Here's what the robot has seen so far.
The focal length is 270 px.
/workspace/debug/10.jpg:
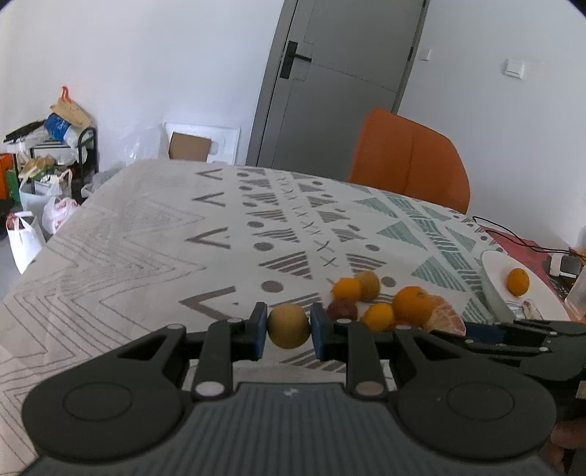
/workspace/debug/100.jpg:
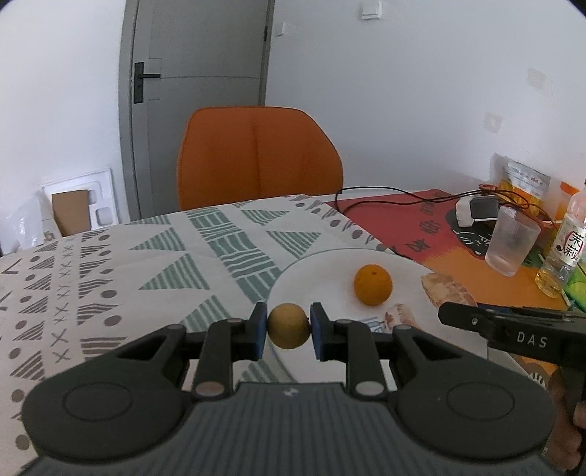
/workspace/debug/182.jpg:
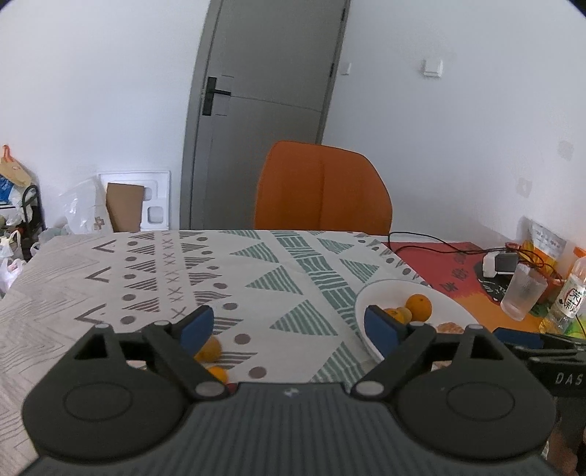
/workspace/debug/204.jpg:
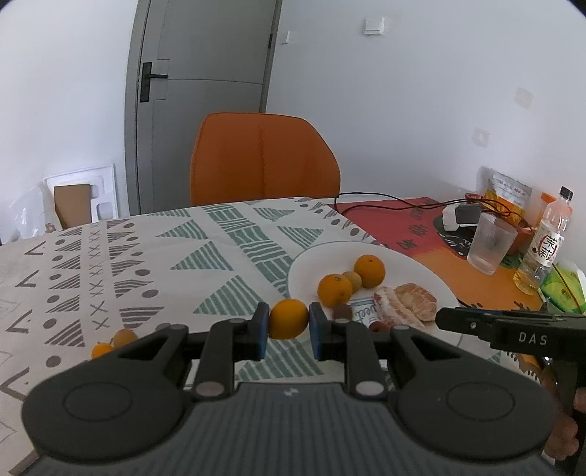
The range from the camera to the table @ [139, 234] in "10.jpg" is 0.24m.
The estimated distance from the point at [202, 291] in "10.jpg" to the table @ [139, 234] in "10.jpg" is 0.10m.
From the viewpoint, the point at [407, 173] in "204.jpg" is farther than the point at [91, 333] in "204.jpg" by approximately 0.70m.
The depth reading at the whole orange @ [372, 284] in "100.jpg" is 0.26m.
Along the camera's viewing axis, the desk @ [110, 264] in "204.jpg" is 0.30m out.
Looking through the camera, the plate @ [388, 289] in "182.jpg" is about 0.38m away.
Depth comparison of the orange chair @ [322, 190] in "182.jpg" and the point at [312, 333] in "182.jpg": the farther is the orange chair @ [322, 190] in "182.jpg".
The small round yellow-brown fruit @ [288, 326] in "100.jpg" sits 0.13m from the camera.
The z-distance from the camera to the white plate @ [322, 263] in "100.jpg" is 0.28m.
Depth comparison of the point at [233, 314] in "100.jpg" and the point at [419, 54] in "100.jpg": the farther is the point at [419, 54] in "100.jpg".
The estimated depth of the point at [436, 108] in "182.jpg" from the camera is 0.90m.
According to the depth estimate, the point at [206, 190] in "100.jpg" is 0.61m from the camera.
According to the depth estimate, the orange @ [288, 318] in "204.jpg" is 0.14m from the camera.
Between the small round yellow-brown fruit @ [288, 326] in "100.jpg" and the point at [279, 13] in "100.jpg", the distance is 1.78m.
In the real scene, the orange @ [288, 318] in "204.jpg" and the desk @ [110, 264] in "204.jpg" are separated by 0.29m, point to point.
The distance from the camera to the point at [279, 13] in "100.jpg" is 1.19m.
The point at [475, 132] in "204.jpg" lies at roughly 0.63m from the camera.
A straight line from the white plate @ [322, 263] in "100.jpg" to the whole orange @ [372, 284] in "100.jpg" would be 0.06m long.
